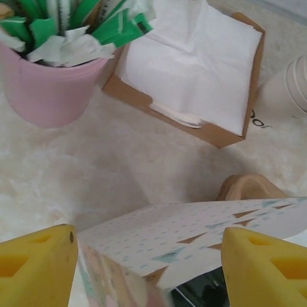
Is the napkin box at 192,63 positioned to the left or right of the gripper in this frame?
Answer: right
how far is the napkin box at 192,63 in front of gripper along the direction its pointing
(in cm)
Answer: 34.5
